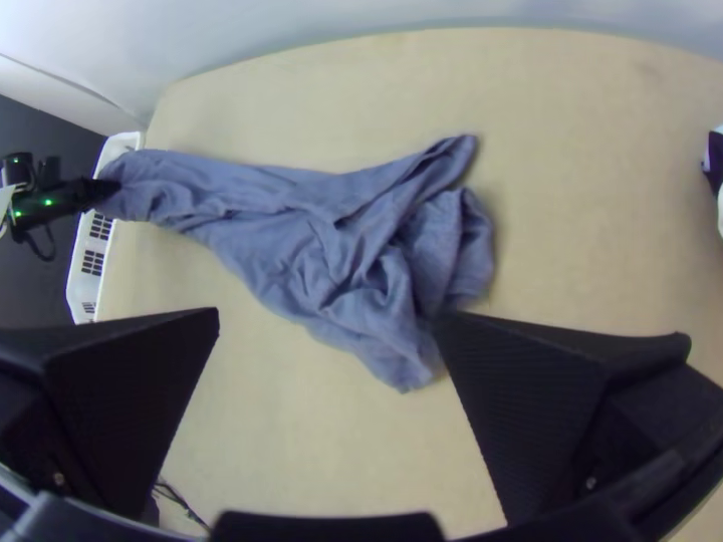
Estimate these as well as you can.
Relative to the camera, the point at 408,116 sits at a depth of 13.1 inches.
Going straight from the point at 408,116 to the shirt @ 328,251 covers 6.4 inches.
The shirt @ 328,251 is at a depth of 12.7 inches.
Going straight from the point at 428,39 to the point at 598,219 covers 10.6 inches.
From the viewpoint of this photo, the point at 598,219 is 9.4 inches away.
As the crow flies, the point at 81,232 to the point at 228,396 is 34.6 inches.
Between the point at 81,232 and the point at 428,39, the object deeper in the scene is the point at 81,232.
